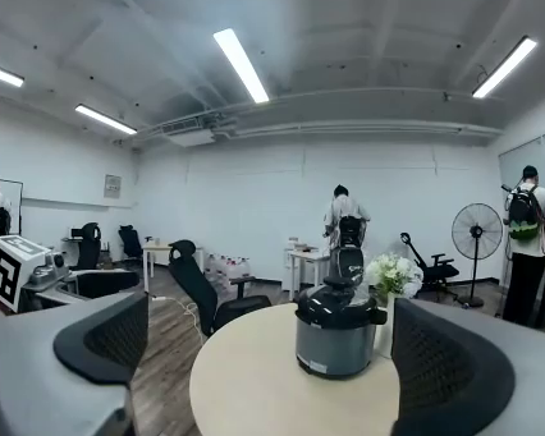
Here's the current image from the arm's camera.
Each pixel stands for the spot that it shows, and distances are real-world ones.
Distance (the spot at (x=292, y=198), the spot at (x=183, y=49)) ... 3.0 metres
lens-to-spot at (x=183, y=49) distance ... 2.1 metres
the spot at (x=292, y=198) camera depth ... 3.6 metres
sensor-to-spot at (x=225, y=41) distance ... 1.4 metres
